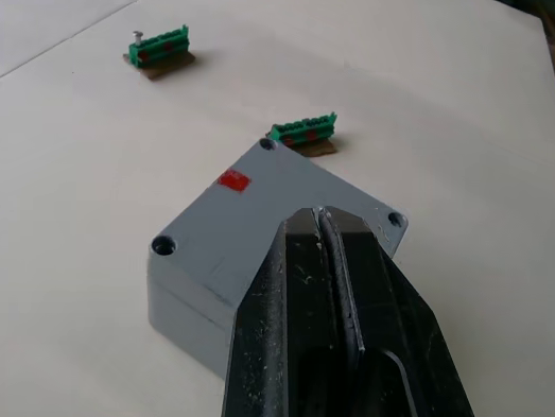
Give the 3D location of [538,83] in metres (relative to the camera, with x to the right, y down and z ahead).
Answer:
(0.276, -0.132, 0.431)

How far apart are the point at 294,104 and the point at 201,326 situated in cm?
19.0

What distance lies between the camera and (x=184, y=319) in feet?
0.493

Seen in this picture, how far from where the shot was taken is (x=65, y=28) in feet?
0.910

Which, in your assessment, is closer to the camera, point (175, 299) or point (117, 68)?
point (175, 299)

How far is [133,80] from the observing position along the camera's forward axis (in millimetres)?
263

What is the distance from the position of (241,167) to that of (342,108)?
162 mm

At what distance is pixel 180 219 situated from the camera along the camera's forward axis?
143 millimetres

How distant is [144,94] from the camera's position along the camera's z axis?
0.846ft

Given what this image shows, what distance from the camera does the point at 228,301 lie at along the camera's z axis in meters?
0.128

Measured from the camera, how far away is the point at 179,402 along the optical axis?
0.155 meters

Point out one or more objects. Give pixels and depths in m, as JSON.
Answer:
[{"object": "box", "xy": [244, 243], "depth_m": 0.142}]

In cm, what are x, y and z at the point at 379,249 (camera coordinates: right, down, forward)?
(1.8, 0.7, 7.4)

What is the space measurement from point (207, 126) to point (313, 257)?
20.0 centimetres

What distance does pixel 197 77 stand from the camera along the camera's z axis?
283 millimetres

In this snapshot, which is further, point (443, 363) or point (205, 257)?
point (205, 257)

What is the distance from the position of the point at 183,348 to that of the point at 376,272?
0.121 meters

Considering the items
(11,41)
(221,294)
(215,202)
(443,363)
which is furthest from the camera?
(11,41)
